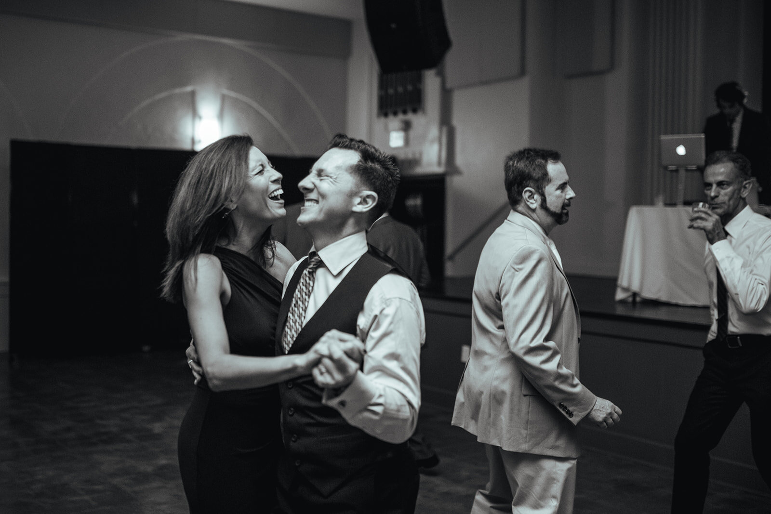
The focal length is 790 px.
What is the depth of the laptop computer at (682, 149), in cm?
601.6
